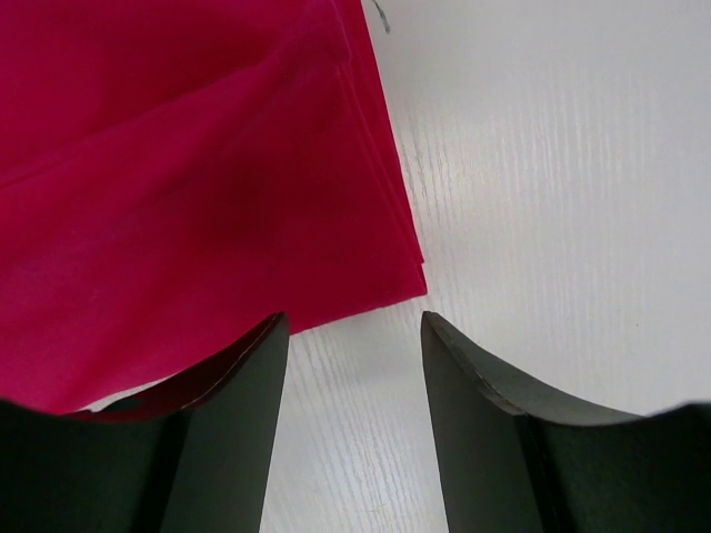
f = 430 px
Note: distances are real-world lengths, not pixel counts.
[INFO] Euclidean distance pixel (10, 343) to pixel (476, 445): 18 centimetres.
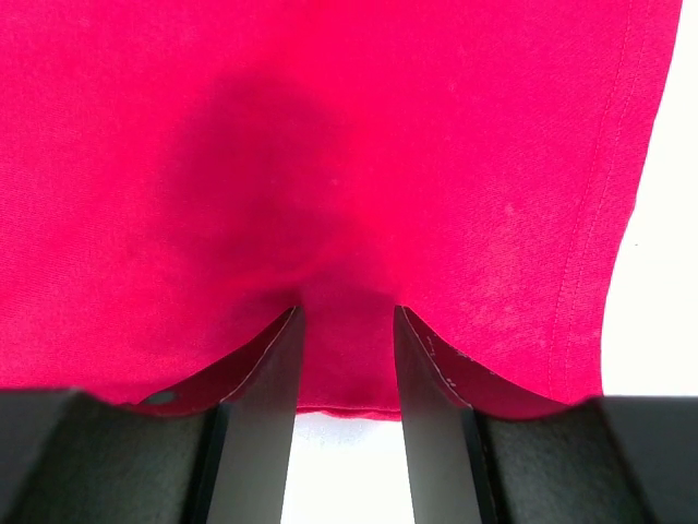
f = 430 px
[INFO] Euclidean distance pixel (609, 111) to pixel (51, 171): 19 centimetres.
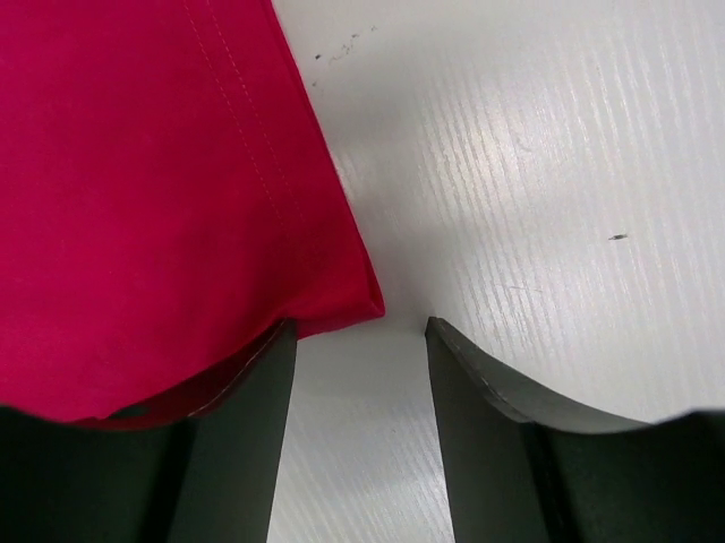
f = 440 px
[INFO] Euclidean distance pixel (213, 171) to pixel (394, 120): 6 centimetres.
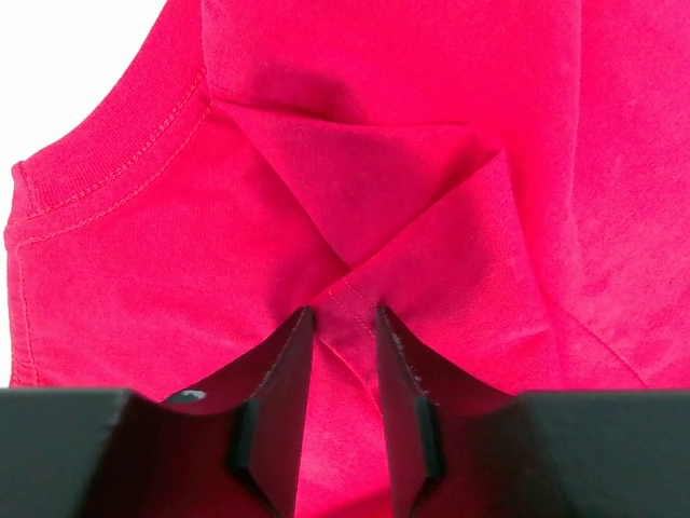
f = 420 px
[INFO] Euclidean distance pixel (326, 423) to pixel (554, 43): 15 centimetres.
